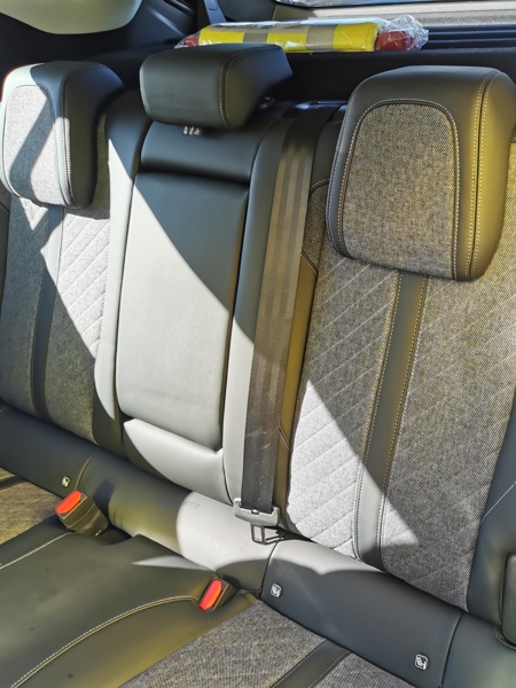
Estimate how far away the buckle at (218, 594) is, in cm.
89.8
